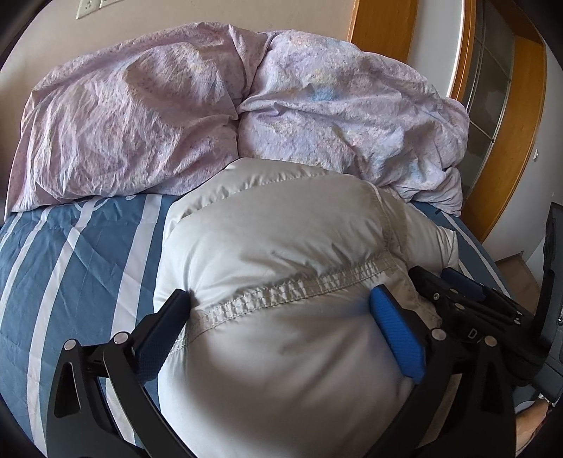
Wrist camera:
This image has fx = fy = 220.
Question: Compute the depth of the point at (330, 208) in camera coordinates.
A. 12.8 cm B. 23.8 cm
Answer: A

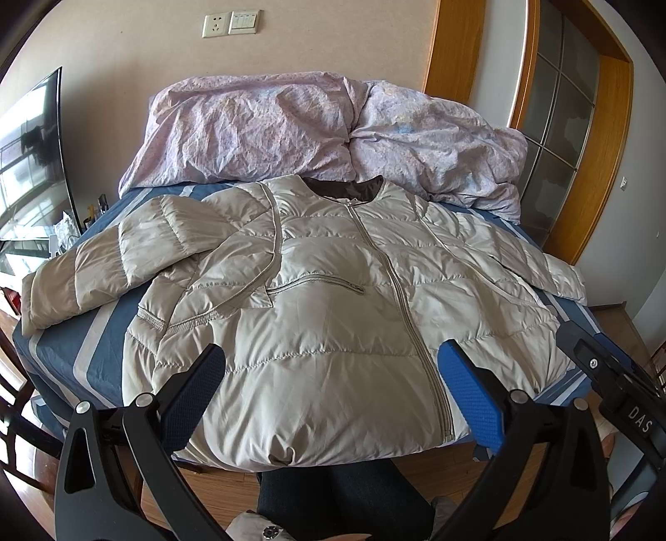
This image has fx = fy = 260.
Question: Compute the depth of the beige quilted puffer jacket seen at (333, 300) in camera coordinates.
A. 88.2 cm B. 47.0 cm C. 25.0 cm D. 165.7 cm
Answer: C

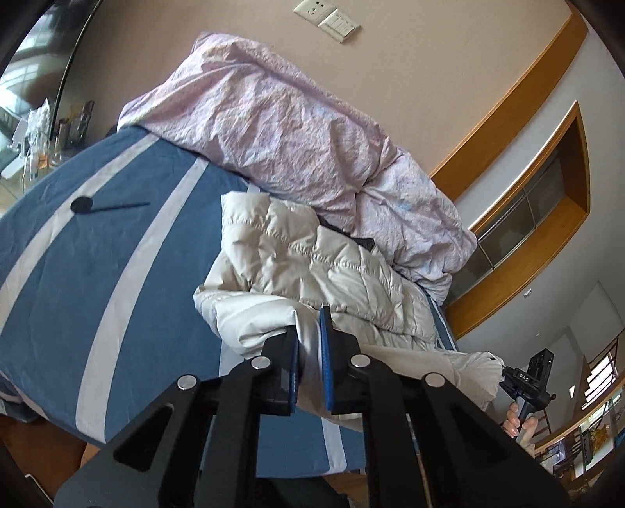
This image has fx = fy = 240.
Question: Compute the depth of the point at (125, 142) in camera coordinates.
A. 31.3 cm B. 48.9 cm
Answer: A

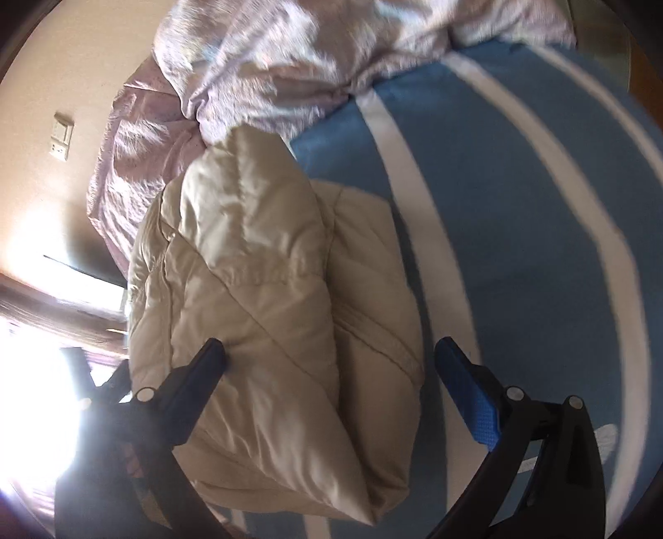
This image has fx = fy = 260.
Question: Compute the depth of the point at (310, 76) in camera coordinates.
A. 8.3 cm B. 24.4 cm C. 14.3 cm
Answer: B

